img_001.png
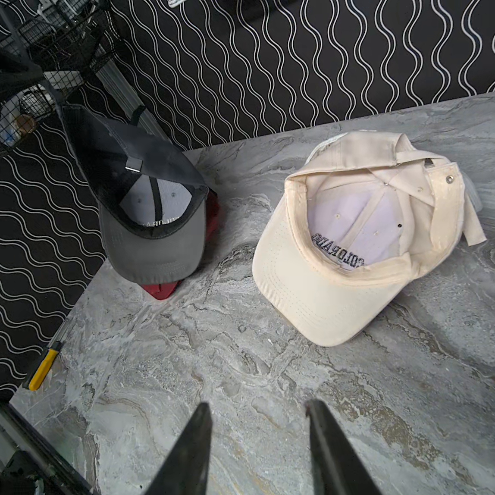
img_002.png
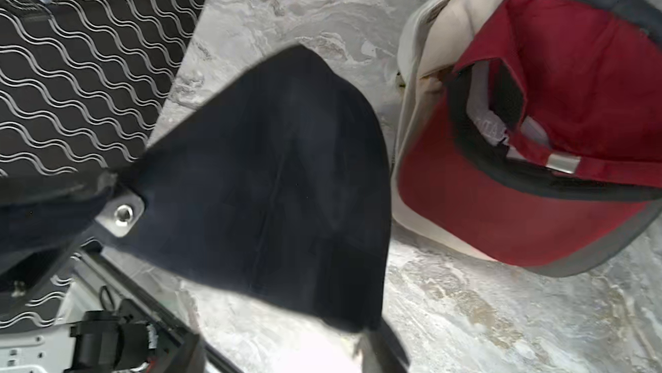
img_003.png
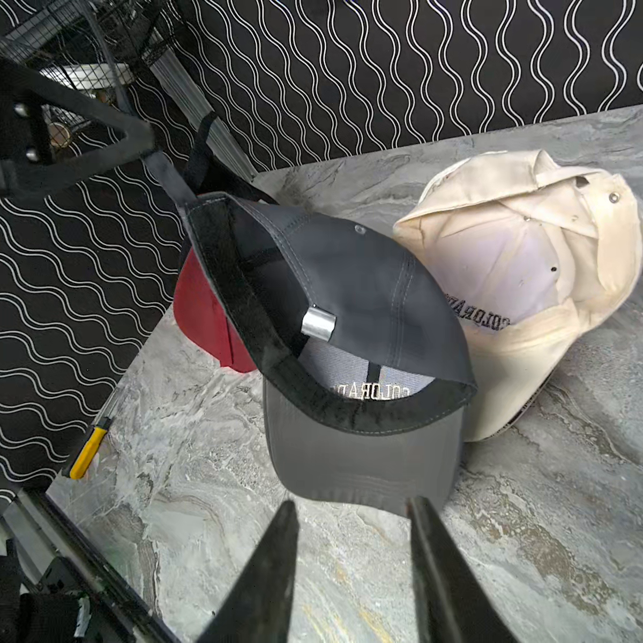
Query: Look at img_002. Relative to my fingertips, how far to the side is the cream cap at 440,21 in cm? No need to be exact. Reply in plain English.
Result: The left/right displacement of the cream cap at 440,21 relative to the tool tip is 16 centimetres to the right.
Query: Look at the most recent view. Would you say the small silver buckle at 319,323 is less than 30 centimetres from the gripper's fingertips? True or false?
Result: true
